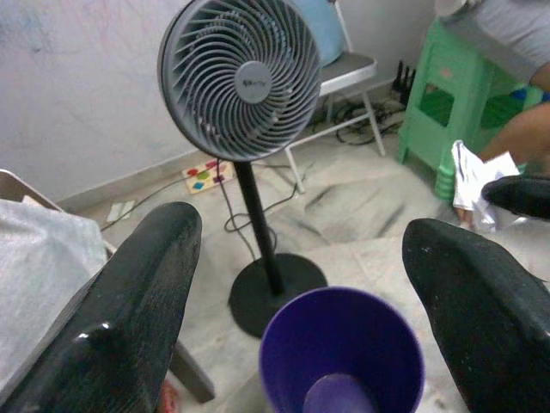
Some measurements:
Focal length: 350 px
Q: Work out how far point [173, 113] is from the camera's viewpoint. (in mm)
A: 511 millimetres
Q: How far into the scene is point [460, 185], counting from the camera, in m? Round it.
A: 0.29 metres
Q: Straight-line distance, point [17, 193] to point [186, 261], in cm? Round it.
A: 39 centimetres
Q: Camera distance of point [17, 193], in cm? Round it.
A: 38 centimetres
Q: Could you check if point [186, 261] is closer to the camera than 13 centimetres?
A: yes
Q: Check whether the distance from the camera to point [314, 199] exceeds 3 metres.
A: no
